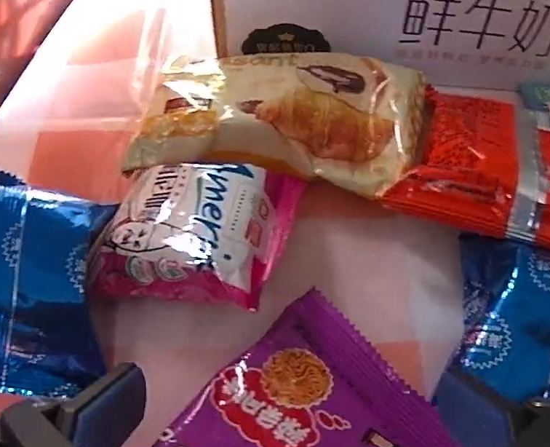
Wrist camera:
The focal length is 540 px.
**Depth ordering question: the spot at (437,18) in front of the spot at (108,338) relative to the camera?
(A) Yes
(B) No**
(B)

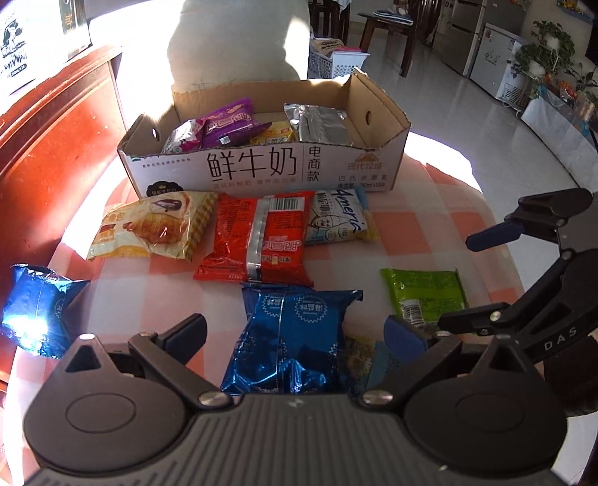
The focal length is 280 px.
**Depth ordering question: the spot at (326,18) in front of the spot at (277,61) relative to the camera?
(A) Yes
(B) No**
(B)

